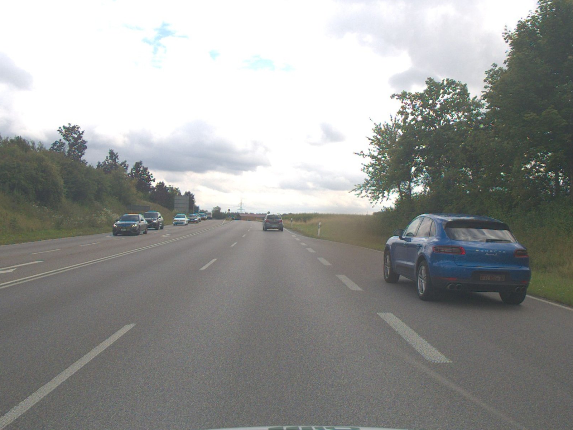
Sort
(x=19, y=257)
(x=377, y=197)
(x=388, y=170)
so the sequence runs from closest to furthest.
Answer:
(x=19, y=257)
(x=388, y=170)
(x=377, y=197)

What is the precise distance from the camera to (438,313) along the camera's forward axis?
928 centimetres

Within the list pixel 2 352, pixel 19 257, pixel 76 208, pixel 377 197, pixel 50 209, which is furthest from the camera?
pixel 76 208

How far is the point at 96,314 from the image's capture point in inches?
345

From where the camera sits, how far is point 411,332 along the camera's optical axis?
768 cm

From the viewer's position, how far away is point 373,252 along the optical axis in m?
25.3

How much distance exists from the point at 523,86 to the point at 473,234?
1567cm

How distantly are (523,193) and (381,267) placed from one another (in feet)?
39.8

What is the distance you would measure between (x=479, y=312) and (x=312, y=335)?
3.72 m

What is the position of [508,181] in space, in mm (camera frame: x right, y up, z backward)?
(11309, 1615, -29553)

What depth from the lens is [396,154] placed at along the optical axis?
3905 centimetres

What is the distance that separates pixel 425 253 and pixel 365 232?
3057 centimetres

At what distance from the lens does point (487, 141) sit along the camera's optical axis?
2970cm

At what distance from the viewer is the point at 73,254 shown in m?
22.2

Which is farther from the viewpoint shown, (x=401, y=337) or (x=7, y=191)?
(x=7, y=191)

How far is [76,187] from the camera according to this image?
57519 millimetres

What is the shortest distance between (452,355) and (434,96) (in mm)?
31174

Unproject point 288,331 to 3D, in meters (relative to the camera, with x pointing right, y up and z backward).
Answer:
(0.02, -1.47, -7.61)

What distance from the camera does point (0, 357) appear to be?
6.17 metres

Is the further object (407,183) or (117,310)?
(407,183)

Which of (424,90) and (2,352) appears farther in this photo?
(424,90)

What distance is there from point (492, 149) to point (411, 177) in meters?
9.70

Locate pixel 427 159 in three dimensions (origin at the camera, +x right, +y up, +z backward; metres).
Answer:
(9.20, 3.42, -37.73)
